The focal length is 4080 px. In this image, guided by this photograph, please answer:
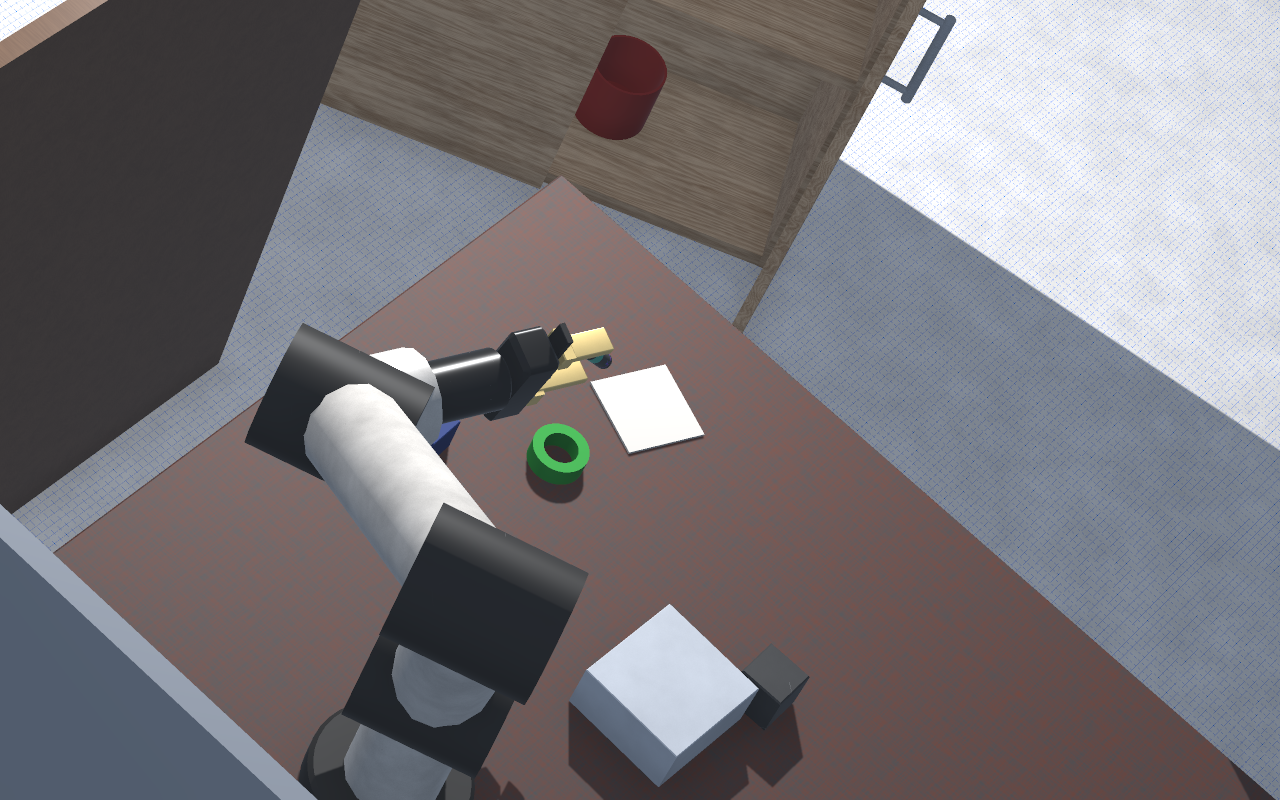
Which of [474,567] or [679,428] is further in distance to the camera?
[679,428]

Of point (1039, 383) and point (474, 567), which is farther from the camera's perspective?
point (1039, 383)

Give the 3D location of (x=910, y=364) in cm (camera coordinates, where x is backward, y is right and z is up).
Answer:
(-461.3, 30.6, 4.0)

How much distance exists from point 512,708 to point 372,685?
29.0 centimetres

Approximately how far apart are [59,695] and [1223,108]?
2.466 meters

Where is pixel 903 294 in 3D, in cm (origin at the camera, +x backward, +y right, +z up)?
(-467.3, 30.2, 12.1)

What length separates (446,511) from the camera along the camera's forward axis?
9.552 feet

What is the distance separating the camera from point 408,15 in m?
4.431

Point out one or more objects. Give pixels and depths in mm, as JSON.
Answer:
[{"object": "tile", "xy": [647, 409], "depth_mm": 3655}, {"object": "box", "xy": [663, 695], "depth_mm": 3415}]

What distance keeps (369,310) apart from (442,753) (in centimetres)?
130.2

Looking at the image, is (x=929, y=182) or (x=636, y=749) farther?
(x=929, y=182)

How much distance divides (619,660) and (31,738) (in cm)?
62.6

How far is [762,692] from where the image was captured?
3462mm

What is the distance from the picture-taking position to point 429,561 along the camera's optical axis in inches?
113.41

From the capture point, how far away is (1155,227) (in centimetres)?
486.5

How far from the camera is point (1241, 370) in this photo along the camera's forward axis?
4770 mm

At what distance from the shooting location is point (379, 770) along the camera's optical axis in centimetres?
324.1

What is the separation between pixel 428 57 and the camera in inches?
176.08
